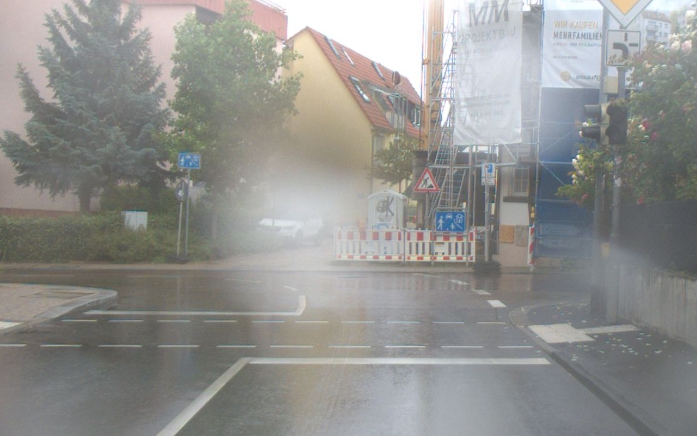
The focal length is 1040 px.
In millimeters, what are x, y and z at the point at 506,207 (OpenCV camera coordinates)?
(4892, -313, 32058)

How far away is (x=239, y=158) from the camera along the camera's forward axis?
3521 cm

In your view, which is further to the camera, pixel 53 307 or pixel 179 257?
pixel 179 257

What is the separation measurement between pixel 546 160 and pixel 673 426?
2225cm

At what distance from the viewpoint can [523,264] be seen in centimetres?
3127

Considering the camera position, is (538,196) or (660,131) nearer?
(660,131)

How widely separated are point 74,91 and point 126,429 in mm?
29278

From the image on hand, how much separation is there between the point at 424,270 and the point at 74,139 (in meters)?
13.7

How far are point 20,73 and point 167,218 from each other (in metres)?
10.7

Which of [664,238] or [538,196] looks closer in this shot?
[664,238]

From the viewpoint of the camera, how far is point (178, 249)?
3337 cm

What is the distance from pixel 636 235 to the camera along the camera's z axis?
1472 centimetres

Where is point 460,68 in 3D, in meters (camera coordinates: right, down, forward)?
(3.49, -4.47, 32.35)

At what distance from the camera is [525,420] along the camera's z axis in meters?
8.12

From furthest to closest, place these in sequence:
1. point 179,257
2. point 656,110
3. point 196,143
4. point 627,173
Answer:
point 196,143 → point 179,257 → point 627,173 → point 656,110

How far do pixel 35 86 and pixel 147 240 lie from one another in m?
11.9

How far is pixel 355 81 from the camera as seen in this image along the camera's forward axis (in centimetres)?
5927

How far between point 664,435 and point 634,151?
8.48 meters

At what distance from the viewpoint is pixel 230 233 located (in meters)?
39.5

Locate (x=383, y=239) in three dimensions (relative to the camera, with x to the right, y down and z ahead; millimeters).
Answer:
(1066, 624, 31881)

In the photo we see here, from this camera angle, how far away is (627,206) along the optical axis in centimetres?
1530

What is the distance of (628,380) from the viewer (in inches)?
369

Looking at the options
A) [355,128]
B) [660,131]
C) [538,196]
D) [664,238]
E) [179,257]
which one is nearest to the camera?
[664,238]
